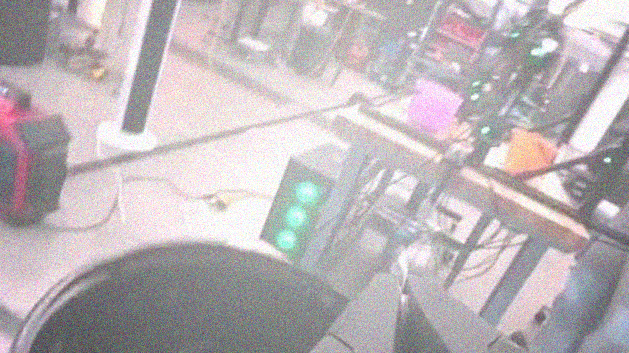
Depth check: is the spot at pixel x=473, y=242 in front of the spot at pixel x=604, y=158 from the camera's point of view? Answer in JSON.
{"value": false}
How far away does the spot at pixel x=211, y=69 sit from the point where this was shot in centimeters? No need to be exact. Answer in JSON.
{"value_cm": 464}
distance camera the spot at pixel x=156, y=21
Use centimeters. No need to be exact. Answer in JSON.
{"value_cm": 253}
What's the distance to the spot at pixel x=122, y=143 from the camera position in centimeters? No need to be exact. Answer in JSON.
{"value_cm": 262}
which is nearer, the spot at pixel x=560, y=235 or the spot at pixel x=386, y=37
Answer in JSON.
{"value": "spot at pixel x=560, y=235"}
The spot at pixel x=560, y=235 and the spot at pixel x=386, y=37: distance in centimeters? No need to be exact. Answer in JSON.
{"value_cm": 427}
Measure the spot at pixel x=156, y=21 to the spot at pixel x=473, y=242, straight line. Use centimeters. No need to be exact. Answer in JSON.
{"value_cm": 195}
